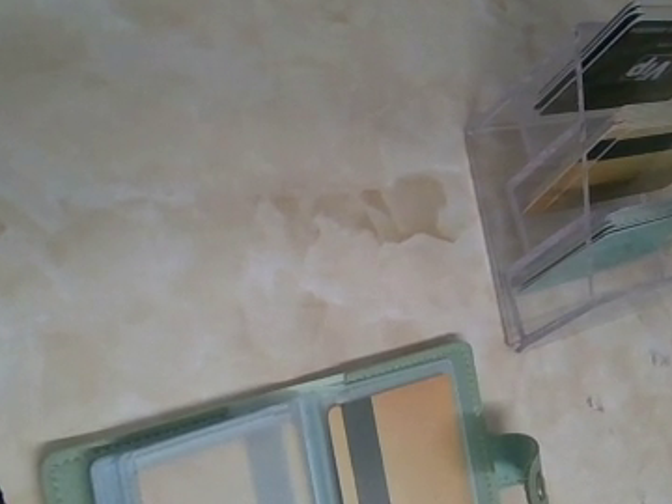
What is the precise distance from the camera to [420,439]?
270mm

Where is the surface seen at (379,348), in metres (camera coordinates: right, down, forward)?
(0.016, 0.036, 0.272)

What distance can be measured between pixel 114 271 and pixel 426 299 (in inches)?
4.67

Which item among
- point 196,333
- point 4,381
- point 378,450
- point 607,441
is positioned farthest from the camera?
point 607,441

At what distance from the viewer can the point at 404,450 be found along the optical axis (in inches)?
10.47

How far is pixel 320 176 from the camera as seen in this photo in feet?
0.87

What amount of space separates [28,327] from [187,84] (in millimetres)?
92

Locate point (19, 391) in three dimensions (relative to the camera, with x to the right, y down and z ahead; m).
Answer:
(-0.089, 0.039, 0.209)

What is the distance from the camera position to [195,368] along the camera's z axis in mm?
235

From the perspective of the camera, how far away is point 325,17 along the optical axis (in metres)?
0.27

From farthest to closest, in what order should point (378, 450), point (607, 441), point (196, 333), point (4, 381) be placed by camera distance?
point (607, 441) > point (378, 450) > point (196, 333) > point (4, 381)

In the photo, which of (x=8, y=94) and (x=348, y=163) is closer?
(x=8, y=94)

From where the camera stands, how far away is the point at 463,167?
0.986 feet

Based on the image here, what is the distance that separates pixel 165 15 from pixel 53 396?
125 mm

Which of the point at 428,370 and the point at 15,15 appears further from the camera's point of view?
the point at 428,370

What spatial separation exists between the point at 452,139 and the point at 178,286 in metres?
0.13

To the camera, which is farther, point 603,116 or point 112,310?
point 603,116

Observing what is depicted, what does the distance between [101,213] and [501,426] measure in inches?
6.95

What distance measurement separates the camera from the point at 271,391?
248 mm

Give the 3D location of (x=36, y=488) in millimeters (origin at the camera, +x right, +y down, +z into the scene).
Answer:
(-84, 67, 208)

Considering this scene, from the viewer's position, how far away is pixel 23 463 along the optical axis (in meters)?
0.21

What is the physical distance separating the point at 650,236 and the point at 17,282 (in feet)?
0.77

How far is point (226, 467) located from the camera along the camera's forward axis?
231 mm
